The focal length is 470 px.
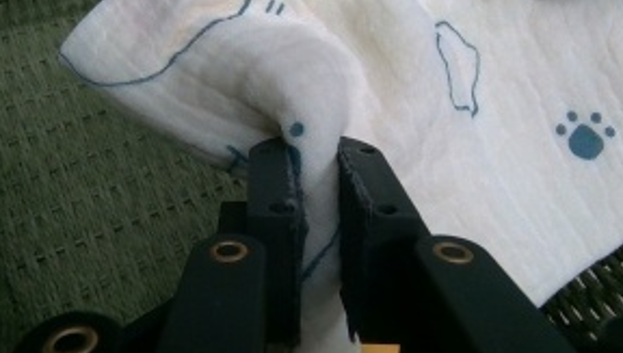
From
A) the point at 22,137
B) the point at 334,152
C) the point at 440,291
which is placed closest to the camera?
the point at 440,291

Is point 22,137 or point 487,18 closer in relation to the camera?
point 487,18

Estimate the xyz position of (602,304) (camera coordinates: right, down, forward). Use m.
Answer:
(0.136, 0.059, 0.236)

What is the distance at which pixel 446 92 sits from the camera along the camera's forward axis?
13.9 centimetres

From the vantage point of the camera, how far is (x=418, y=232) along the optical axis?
79 mm

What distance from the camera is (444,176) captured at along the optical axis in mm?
133

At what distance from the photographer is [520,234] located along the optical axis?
14.1 cm

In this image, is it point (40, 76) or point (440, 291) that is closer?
point (440, 291)

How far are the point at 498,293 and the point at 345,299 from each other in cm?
3.3

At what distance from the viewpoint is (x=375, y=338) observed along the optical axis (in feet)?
0.276

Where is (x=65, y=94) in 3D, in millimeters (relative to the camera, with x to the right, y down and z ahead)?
(-158, -53, 287)

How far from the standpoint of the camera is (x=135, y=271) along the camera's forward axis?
0.835 ft

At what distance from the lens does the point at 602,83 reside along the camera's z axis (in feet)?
0.541

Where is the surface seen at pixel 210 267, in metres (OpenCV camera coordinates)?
(-0.015, 0.013, 0.067)

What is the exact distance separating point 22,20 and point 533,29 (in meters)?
0.312

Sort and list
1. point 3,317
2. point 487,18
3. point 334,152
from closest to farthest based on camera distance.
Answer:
point 334,152, point 487,18, point 3,317

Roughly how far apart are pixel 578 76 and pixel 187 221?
20.3 cm

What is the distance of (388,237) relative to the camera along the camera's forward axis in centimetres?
7.8

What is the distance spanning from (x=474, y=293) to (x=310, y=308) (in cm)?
3.8

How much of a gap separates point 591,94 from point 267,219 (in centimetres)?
13.8

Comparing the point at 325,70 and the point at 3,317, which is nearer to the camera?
the point at 325,70

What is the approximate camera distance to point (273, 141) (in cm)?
10.2
